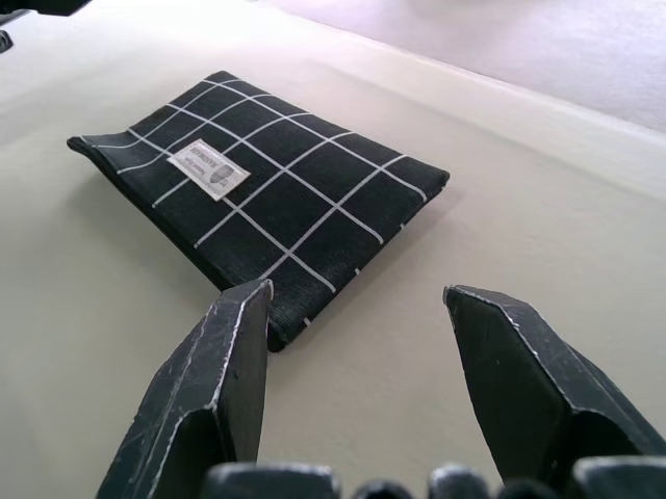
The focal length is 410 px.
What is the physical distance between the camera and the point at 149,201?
237 millimetres

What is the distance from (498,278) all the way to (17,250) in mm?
287

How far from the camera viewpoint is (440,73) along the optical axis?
308 millimetres

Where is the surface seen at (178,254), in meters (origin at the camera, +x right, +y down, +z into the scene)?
(-0.087, 0.003, 0.239)

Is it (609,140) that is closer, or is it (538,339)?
(538,339)

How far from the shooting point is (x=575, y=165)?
0.768ft

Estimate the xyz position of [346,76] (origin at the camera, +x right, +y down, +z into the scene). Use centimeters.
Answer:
(1.4, -13.6, 31.9)

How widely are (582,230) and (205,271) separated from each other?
0.631ft

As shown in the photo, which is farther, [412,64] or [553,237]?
[412,64]

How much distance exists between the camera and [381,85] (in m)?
0.31

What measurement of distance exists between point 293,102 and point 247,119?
0.165ft

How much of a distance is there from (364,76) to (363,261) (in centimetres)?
18.5

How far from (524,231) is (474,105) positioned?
0.11 metres

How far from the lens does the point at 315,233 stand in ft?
0.68

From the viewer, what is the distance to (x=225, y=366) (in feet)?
0.20

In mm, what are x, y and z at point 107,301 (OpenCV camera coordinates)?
(-121, 29, 224)

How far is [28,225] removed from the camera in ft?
0.89

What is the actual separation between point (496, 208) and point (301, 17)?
0.954 ft

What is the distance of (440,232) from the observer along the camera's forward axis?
216 mm

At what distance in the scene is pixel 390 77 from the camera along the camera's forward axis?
12.25 inches

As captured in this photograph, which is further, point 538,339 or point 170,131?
point 170,131

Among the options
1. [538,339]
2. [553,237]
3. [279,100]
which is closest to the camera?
[538,339]

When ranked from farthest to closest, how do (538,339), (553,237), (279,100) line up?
1. (279,100)
2. (553,237)
3. (538,339)
